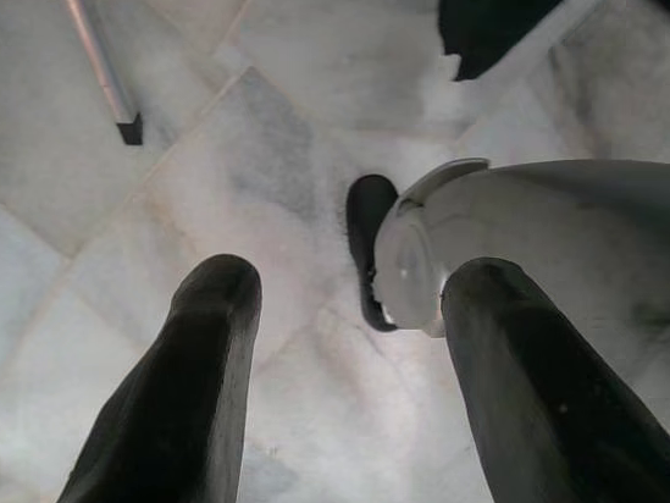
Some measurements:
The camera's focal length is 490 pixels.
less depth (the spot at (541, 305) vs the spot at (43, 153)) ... spot at (541, 305)
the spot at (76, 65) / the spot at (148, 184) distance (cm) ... 15.4
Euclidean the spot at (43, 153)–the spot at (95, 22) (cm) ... 16.6
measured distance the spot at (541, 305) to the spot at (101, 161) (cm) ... 58.1
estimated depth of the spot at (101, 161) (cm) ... 56.0
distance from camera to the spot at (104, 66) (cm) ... 50.1
